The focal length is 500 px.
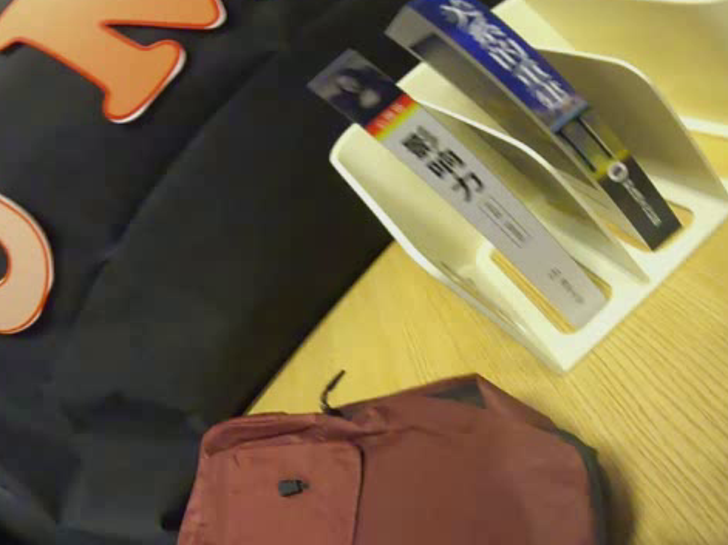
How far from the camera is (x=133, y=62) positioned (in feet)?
1.635

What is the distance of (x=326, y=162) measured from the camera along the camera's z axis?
0.621 m

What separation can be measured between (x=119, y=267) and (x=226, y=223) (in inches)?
6.24

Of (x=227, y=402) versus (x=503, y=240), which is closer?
(x=503, y=240)

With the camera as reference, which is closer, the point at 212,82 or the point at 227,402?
the point at 212,82

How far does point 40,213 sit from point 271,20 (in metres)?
0.381

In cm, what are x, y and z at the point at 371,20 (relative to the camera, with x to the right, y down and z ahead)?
(-0.6, -35.9, 54.5)

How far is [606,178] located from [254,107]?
43.4 centimetres

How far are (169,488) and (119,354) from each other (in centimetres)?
32.9

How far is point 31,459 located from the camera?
0.675 meters

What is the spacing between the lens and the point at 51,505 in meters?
0.704

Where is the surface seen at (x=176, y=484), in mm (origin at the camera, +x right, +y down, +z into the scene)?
(-356, 409, 776)

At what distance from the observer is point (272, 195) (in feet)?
2.040

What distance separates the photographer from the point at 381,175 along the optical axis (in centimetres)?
43.5

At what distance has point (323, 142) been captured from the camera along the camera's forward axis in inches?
23.94

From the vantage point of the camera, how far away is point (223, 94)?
546mm

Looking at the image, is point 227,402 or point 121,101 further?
point 227,402

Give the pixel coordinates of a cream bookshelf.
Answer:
(651, 115)
